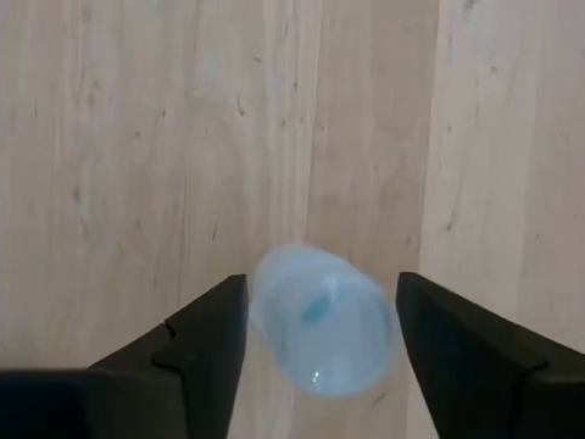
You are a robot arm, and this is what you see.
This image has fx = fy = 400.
Operator: what's the real distance point (x=85, y=66) to the small white round bottle at (x=323, y=318)
[centimetres] Leave out the unit.
Robot: 11.5
Operator: closer to camera: point (x=313, y=96) or the small white round bottle at (x=323, y=318)?
Robot: small white round bottle at (x=323, y=318)
Operator: camera to point (x=402, y=311) distance pls
[centimetres] Leave out the unit.
Robot: 10.2
